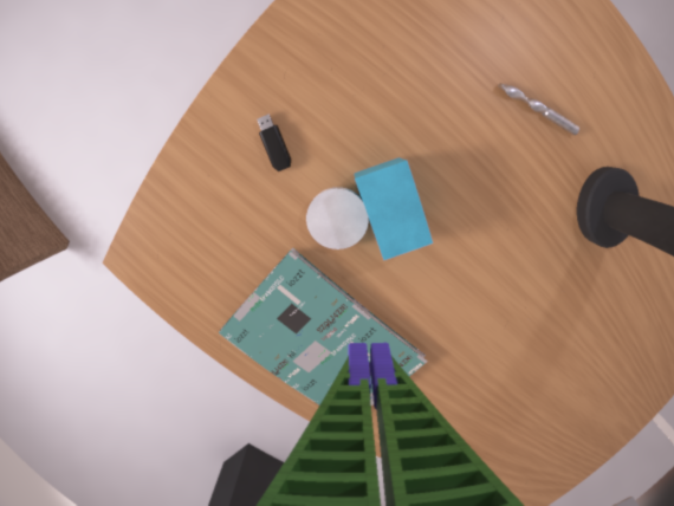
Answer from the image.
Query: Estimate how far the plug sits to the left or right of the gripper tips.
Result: left by 2.9 in
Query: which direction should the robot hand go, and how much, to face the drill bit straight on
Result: right by 7.1 in and up by 5.3 in
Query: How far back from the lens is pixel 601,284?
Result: 13.1 in
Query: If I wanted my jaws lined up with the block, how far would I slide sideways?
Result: right by 1.1 in
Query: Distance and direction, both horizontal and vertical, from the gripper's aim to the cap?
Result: left by 0.7 in and up by 1.0 in
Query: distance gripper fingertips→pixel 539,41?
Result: 13.0 in
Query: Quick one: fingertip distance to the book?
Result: 7.9 in
